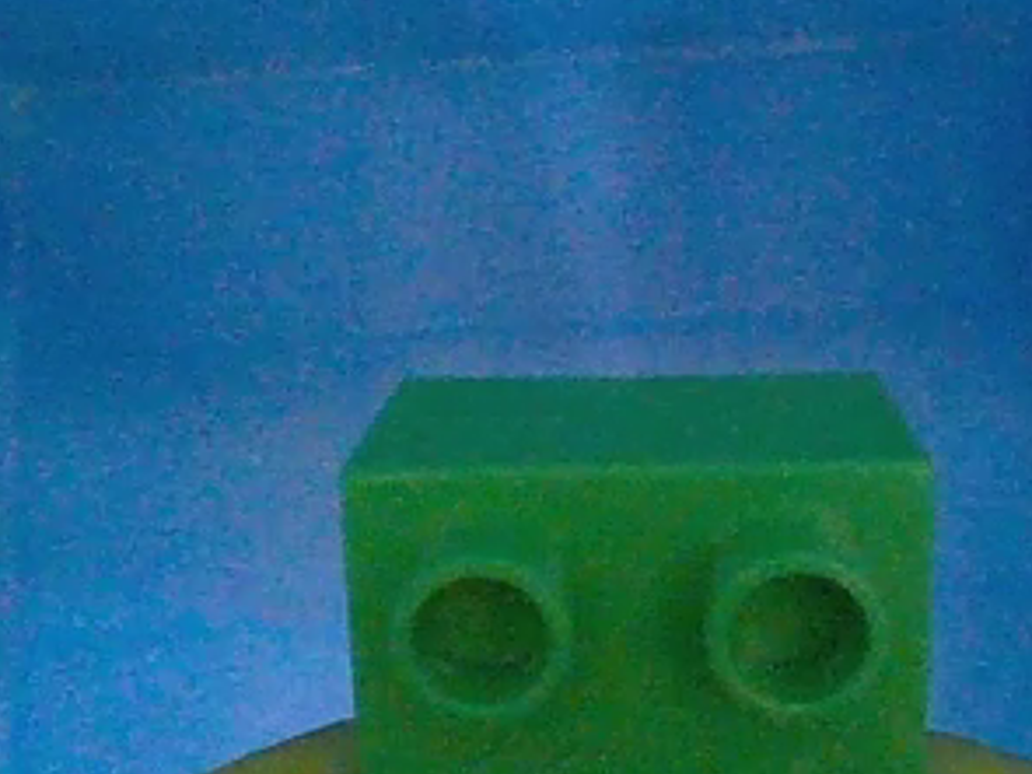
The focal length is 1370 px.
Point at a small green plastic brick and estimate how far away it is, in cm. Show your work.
Position in the image: (645, 593)
Endpoints: (362, 763), (921, 763)
Span in pixels = 921 - 362 = 559 px
Physical span: about 2.9 cm
Distance = focal length * physical span / span in pixels = 1370 * 2.9 / 559 = 7.1 cm
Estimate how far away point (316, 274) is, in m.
0.165
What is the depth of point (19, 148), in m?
0.166
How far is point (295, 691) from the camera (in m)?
0.157
